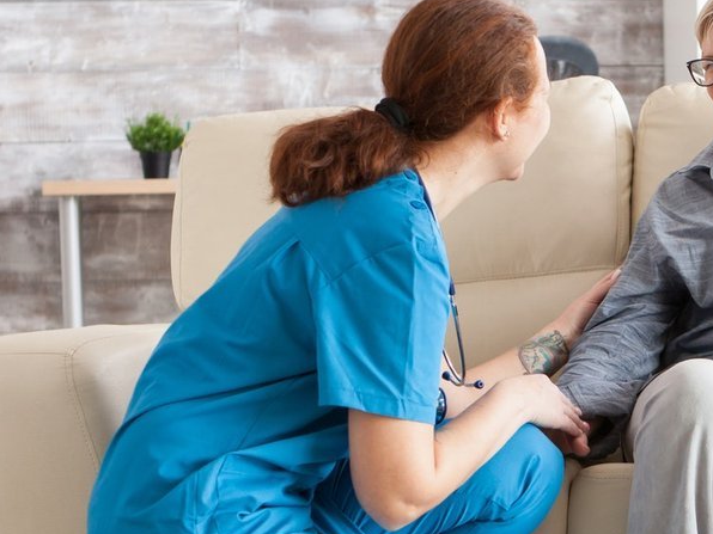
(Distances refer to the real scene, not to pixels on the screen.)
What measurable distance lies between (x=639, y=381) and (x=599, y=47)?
10.7 ft

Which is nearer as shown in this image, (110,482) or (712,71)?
(110,482)

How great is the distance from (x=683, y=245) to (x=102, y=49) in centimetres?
334

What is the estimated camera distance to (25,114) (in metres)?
5.50

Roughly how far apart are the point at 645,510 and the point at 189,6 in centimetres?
369

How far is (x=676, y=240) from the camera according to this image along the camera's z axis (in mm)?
2466

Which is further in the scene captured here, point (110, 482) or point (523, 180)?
point (523, 180)

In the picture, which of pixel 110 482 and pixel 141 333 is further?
pixel 141 333

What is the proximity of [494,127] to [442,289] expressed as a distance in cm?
22

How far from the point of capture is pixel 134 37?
5.49m

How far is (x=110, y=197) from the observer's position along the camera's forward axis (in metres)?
5.53

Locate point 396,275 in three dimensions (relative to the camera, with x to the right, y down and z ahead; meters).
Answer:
(0.04, 0.01, 1.88)

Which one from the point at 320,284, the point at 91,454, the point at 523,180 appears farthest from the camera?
the point at 523,180

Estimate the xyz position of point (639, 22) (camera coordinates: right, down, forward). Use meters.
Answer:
(0.91, -0.79, 5.50)

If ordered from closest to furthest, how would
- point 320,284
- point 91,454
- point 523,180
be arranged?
point 320,284 < point 91,454 < point 523,180

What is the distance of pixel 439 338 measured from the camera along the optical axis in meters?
1.91

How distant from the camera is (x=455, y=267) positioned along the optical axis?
2.85 m

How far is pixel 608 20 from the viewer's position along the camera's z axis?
550cm

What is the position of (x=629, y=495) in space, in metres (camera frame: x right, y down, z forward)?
(0.35, 0.29, 2.16)

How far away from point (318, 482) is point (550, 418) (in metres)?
0.31

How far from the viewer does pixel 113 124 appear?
551cm

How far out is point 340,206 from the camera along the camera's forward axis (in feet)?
6.35

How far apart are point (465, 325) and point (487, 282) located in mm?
80
